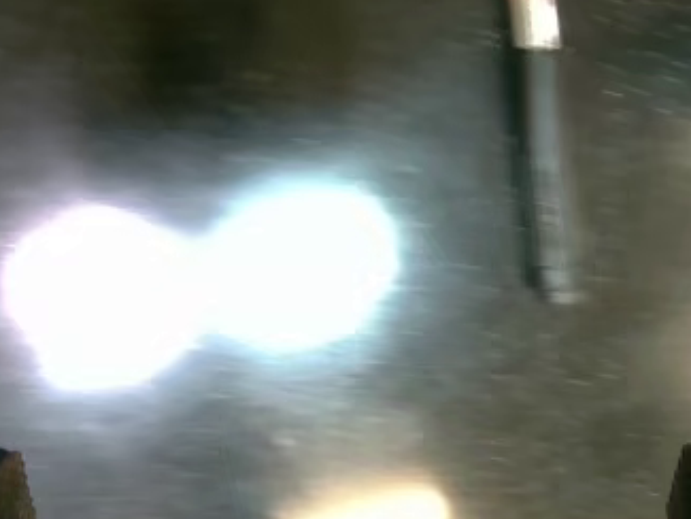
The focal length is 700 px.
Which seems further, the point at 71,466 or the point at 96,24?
the point at 71,466

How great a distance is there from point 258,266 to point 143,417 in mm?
59

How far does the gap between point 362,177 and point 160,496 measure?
120 millimetres

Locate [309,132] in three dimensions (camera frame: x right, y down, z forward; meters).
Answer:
(-0.010, -0.036, 0.197)

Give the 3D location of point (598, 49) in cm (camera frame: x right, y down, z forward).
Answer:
(7.5, -6.2, 20.4)

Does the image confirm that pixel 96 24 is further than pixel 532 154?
No

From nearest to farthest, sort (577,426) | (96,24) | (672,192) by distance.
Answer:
1. (96,24)
2. (672,192)
3. (577,426)

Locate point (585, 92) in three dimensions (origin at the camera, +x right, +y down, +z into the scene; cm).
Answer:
(7.2, -5.0, 20.7)

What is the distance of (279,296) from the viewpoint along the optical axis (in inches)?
8.26

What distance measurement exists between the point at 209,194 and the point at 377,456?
0.340 feet

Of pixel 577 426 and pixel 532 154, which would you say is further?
pixel 577 426

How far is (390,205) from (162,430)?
0.10 metres

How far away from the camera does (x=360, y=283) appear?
21.3 cm

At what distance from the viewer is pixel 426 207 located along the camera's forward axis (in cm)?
21.0

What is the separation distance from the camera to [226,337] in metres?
0.21

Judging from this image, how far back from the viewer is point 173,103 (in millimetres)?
188

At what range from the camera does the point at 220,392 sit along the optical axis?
21.6cm

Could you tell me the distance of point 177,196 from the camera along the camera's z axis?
19.6cm

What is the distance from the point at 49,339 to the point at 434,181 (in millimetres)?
121

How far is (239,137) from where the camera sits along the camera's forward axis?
7.63 inches

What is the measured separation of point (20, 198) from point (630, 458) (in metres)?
0.22

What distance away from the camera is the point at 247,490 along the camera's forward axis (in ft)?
0.75

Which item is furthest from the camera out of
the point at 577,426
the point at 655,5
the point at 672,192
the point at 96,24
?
the point at 577,426
